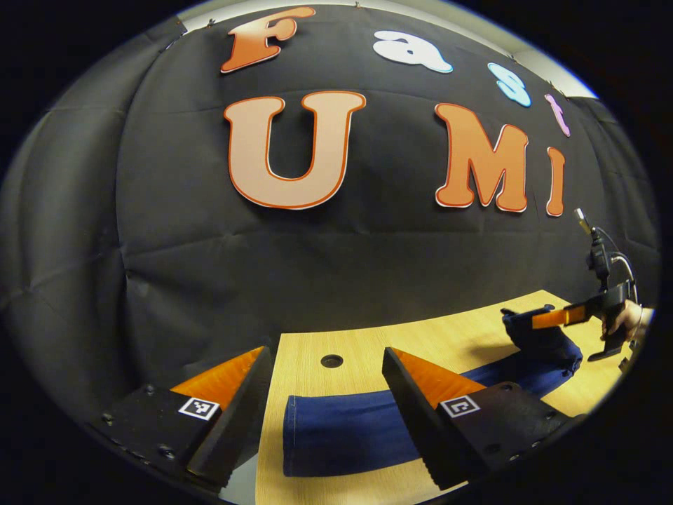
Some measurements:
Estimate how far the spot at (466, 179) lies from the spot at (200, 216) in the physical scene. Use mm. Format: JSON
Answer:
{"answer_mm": 677}
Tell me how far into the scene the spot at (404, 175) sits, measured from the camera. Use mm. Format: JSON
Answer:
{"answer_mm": 483}
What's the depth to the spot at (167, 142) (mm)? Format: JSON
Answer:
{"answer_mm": 370}
